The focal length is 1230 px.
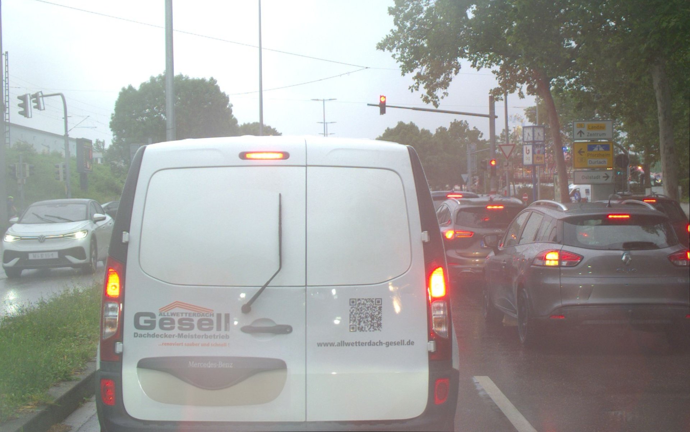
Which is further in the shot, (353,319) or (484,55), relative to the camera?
(484,55)

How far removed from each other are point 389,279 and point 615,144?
3919cm

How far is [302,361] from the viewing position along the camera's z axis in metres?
5.61

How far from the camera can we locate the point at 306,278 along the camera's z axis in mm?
5568

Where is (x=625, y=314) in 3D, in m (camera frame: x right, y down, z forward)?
(2.63, 0.95, 11.42)

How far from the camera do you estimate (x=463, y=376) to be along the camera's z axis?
563 cm

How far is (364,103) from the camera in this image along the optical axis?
18.5 feet

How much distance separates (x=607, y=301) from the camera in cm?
1121

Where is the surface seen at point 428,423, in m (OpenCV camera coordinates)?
(0.39, 0.96, 5.62)

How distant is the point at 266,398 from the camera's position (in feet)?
18.2

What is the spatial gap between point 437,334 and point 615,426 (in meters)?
6.35

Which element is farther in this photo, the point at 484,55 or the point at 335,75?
the point at 484,55

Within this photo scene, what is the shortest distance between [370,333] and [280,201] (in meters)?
0.72

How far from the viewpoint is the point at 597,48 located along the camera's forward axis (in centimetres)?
3833

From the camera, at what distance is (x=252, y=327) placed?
561 centimetres

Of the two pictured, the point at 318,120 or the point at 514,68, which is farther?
the point at 514,68

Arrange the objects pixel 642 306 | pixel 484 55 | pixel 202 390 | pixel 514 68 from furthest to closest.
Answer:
pixel 514 68 → pixel 484 55 → pixel 642 306 → pixel 202 390

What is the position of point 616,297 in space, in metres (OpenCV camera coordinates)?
(2.55, 0.80, 11.46)

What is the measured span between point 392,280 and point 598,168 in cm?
3907

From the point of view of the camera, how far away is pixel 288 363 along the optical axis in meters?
5.58

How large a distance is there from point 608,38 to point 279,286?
28630mm

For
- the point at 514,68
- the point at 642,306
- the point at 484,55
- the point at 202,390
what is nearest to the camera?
the point at 202,390

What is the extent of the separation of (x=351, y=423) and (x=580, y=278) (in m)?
6.33
